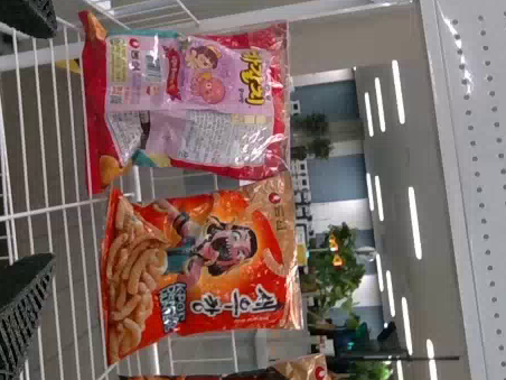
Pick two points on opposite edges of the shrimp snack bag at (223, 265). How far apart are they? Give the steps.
True size ≈ 19.8 cm
Endpoints: (101, 278), (295, 258)
Apparent size = √((295 - 101)² + (278 - 258)²) = 195 px
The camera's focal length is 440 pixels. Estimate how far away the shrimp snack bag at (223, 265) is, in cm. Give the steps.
Depth = focal length · true size / apparent size = 440 · 19.8 / 195 = 44.7 cm
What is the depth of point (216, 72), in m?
0.435
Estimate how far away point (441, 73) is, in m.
0.456
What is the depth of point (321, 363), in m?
0.427
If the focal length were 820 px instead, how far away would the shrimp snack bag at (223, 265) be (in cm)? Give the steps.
Depth = focal length · true size / apparent size = 820 · 19.8 / 195 = 83.3 cm
